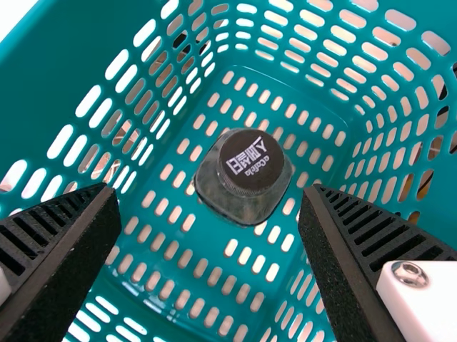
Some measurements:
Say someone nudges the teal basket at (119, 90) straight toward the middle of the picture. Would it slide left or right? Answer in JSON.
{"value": "right"}
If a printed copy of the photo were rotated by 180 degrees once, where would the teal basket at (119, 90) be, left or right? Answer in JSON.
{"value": "right"}
